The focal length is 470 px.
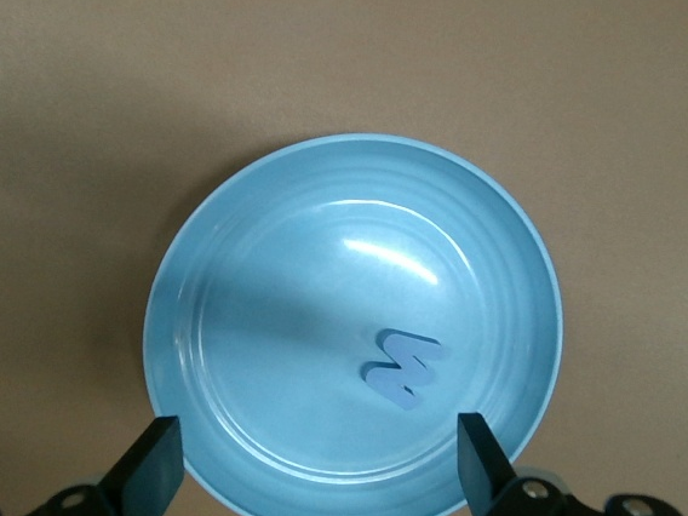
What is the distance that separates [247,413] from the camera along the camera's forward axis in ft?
0.769

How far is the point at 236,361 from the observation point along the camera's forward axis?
0.230 meters

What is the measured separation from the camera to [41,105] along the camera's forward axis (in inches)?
8.18

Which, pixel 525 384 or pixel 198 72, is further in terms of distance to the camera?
pixel 525 384

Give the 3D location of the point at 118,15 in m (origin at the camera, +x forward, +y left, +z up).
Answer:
(0.206, 0.100, 0.108)

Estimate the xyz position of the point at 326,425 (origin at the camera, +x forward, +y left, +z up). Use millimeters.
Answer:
(241, 9, -86)

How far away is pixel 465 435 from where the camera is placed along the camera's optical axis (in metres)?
0.135

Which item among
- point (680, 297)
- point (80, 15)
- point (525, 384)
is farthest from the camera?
point (680, 297)

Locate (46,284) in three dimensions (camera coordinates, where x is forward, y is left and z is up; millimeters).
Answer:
(220, 139, -12)

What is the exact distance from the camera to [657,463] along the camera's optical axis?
274 millimetres

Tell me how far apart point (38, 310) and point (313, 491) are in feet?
0.524

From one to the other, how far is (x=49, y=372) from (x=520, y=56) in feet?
0.909

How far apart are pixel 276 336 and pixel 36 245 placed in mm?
118

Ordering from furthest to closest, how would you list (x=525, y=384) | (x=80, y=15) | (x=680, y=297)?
(x=680, y=297), (x=525, y=384), (x=80, y=15)

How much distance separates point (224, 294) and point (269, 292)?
0.021 metres

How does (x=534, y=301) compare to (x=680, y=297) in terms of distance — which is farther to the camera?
(x=680, y=297)

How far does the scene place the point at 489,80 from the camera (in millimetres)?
229

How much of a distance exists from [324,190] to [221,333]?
84 millimetres

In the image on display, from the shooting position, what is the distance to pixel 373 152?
0.209m

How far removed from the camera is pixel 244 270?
0.735ft

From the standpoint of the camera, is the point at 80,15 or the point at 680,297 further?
the point at 680,297

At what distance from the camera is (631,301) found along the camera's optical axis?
10.09 inches

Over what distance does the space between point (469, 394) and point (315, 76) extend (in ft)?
0.580
